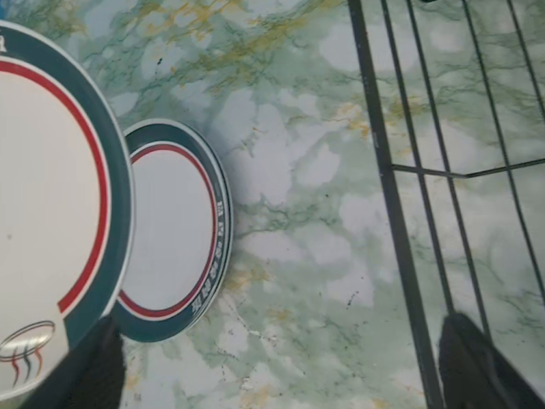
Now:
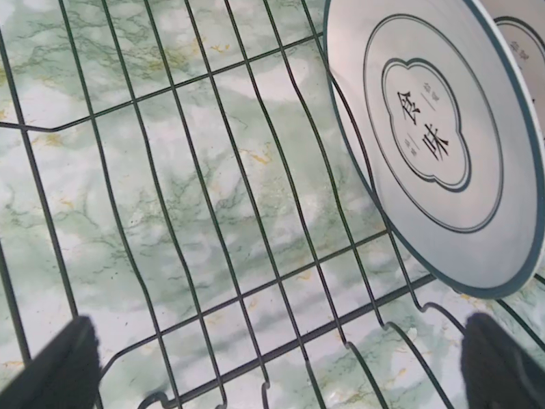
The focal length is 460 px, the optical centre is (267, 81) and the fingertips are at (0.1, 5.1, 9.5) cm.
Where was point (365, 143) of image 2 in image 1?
out of view
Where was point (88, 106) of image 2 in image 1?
[503, 155]
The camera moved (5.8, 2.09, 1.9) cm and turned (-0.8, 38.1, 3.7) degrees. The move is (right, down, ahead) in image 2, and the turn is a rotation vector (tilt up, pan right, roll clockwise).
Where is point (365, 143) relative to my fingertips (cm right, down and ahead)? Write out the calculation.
In image 1: out of view, so can't triangulate
Depth ≈ 29.2 cm
Right of the camera ≈ 6.2 cm
Down from the camera ≈ 3.7 cm
From the fingertips = (right, down, depth) − fingertips = (6.2, 3.7, 29.2) − (0.1, 5.1, 9.5) = (6.1, -1.4, 19.7) cm
Between the fingers? no
